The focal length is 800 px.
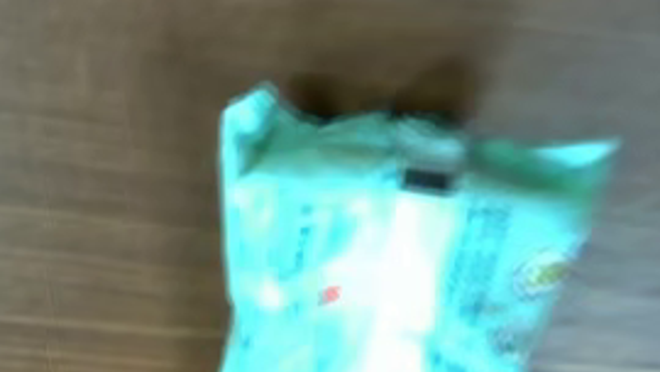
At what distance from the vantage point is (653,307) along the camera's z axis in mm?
227

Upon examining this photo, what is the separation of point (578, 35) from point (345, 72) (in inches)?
1.99

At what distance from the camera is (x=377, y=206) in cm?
15.2

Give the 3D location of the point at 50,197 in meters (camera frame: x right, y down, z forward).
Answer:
(-0.069, 0.003, 0.187)

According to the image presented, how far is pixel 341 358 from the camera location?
0.162 metres

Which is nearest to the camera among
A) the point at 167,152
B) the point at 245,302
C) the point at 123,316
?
the point at 245,302

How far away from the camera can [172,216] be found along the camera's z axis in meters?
0.194

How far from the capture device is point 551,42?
184 millimetres

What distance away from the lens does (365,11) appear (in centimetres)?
17.4

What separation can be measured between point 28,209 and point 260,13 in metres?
0.075

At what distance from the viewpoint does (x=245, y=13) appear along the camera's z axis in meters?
0.171

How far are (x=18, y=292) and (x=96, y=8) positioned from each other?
0.081 m

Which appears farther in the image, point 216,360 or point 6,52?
point 216,360

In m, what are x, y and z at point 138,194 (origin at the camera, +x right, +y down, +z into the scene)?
(-0.047, 0.002, 0.190)

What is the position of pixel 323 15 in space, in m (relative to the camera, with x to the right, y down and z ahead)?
(-0.002, -0.037, 0.174)

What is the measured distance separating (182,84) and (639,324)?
0.140 meters

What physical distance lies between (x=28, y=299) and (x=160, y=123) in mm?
64

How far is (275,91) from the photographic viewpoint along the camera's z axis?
0.180 m

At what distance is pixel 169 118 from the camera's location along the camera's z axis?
0.181 m

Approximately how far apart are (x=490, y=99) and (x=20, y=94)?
4.21 inches

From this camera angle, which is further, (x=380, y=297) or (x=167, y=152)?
(x=167, y=152)

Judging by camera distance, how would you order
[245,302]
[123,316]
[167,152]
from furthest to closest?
[123,316]
[167,152]
[245,302]
